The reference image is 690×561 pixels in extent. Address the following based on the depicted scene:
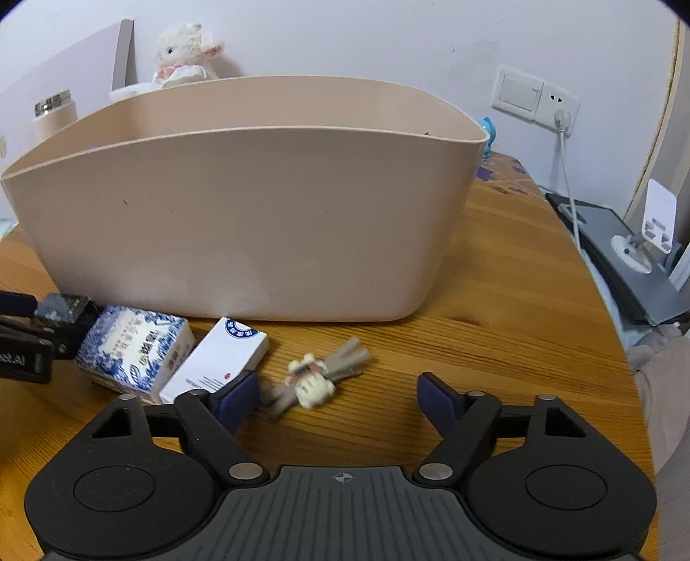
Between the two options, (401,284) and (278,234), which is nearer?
(278,234)

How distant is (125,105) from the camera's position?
0.217 meters

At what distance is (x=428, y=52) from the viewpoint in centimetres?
42.5

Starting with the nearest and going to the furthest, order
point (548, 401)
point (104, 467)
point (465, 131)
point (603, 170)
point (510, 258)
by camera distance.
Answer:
point (104, 467) → point (548, 401) → point (465, 131) → point (510, 258) → point (603, 170)

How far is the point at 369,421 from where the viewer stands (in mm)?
153

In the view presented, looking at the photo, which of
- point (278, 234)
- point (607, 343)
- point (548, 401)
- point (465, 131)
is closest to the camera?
point (548, 401)

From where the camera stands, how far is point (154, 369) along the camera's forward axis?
13.6 centimetres

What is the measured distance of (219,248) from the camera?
0.448ft

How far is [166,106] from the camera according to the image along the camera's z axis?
24.0cm

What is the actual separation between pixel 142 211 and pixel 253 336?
0.085 meters

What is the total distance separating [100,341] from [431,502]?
0.590ft

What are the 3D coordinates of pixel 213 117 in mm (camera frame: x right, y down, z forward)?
(-127, -179, 257)

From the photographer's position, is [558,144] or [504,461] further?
[558,144]

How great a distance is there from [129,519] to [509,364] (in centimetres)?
20.3

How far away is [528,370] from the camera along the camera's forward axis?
0.592 feet

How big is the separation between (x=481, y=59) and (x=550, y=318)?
1.598ft

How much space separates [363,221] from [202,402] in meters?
0.093

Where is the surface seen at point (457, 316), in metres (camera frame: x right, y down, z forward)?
(0.076, 0.010, 0.209)

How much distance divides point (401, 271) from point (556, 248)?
247mm

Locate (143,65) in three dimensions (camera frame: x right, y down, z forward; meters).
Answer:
(-0.468, -0.549, 0.484)

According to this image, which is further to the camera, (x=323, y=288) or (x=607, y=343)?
(x=607, y=343)

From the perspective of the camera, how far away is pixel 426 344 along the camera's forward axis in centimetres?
19.0

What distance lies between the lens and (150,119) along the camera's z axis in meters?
0.244
